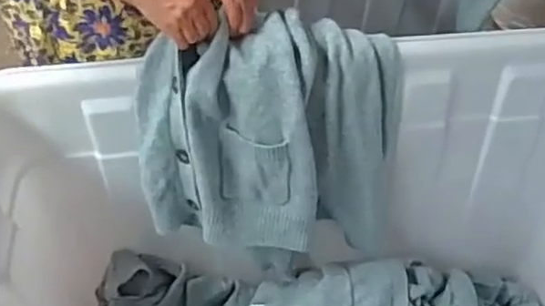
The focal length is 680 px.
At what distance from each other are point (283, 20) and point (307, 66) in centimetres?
7.2

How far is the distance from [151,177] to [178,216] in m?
0.100

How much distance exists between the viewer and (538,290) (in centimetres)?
125.3

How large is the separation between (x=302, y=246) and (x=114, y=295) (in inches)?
13.47

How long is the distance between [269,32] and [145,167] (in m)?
0.262

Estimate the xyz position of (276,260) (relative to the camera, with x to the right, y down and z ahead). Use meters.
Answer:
(0.008, 0.188, 1.181)

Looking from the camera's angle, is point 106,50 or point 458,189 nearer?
point 106,50

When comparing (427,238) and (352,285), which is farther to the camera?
(427,238)

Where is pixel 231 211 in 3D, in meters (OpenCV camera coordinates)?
(-0.059, 0.087, 1.011)

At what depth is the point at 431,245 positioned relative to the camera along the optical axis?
1249 millimetres

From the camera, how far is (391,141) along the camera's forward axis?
1047mm

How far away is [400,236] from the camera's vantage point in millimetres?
1220

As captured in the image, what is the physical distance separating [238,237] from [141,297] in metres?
0.219

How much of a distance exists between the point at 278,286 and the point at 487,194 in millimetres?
401

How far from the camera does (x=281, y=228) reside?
101.3cm

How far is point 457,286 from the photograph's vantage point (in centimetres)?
116.9

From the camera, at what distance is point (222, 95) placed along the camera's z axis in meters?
0.910

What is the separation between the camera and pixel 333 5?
4.616 ft

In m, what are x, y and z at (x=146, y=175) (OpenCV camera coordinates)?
(-0.178, 0.032, 0.978)

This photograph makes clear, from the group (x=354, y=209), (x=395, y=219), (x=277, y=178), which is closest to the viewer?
(x=277, y=178)

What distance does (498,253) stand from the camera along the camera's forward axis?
4.192 feet

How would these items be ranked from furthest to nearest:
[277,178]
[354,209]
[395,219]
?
[395,219], [354,209], [277,178]

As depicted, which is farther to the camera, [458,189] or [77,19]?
[458,189]
